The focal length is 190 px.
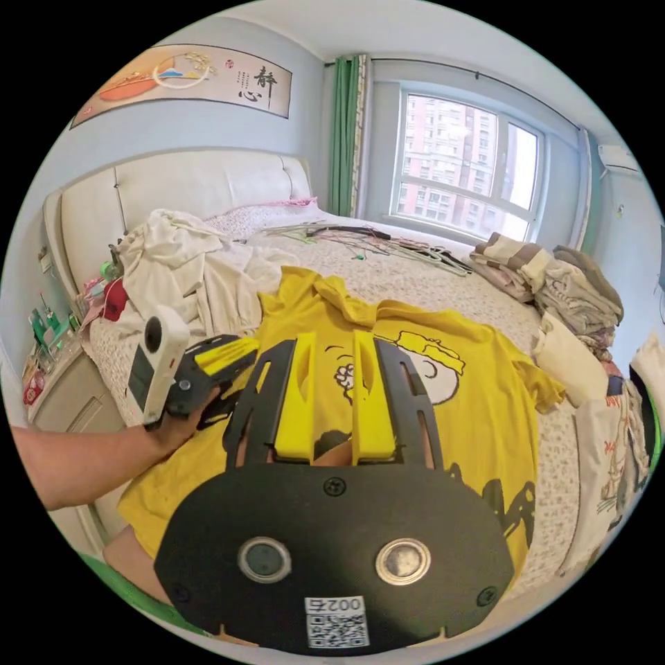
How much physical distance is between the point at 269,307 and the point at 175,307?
0.718 feet

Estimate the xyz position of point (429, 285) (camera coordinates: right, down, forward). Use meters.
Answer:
(0.344, -0.191, 0.641)

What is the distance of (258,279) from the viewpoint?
1.546ft

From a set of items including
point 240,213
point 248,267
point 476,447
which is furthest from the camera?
point 240,213

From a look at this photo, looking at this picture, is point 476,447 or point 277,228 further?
point 277,228

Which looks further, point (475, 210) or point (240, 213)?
point (475, 210)

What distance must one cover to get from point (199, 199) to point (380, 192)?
2.144 m

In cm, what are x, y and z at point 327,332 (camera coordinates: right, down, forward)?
(-1.4, -1.1, 39.5)

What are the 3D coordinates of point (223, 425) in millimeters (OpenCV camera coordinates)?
(-153, 120, 226)

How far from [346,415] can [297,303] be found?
10.81 inches

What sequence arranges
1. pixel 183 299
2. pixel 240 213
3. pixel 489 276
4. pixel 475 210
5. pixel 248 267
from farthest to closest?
pixel 475 210 → pixel 240 213 → pixel 489 276 → pixel 248 267 → pixel 183 299

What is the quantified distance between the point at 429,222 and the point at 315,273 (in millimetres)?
2545

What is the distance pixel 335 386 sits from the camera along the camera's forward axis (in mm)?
293

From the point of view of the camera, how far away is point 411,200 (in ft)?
6.863

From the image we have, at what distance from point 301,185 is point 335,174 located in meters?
0.717

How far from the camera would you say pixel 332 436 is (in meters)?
0.232

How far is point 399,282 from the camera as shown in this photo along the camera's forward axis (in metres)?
0.617

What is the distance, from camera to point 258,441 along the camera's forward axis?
60 mm

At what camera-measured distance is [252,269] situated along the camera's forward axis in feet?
1.592

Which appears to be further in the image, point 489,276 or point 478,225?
point 478,225

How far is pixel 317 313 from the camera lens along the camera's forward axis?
425 millimetres

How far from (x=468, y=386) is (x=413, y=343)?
13.9 cm

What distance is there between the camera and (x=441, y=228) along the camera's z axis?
203.4 cm
